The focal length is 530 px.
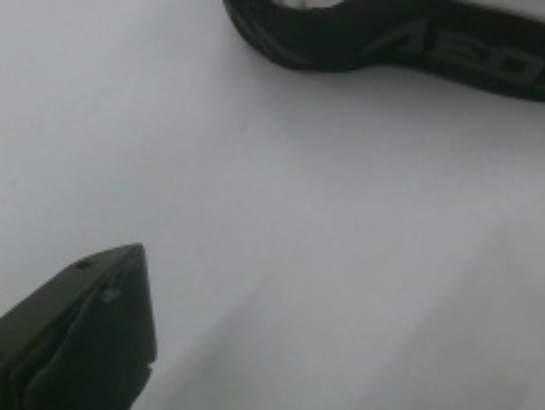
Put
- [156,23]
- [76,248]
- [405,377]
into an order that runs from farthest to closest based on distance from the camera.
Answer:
[156,23] > [76,248] > [405,377]

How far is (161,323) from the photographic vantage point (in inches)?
4.78

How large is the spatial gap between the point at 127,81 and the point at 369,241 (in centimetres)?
8.9

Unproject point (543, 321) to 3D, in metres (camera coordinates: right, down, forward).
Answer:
(0.063, 0.027, 0.114)

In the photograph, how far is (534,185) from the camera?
5.29 inches

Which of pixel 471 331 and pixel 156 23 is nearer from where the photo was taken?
pixel 471 331

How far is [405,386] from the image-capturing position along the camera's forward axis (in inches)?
4.29

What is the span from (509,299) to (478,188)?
0.105 feet

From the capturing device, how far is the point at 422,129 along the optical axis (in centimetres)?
14.7

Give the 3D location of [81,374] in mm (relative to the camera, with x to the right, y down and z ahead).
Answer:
(-25, 22, 71)

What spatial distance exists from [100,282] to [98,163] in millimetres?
77

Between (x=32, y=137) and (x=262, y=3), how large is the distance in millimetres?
74

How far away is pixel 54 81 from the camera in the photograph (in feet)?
0.54

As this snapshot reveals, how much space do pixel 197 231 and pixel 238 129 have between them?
3.4 centimetres

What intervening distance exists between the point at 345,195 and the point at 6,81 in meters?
0.11

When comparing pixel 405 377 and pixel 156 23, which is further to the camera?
pixel 156 23

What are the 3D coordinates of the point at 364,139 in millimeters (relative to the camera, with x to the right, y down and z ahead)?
(26, -18, 147)

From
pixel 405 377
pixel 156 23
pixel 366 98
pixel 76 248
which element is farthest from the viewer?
pixel 156 23

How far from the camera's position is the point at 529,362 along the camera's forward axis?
0.11 m

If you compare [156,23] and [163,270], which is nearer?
[163,270]

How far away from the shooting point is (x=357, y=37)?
143mm

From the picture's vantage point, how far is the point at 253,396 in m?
0.11

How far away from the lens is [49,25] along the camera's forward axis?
0.18 m
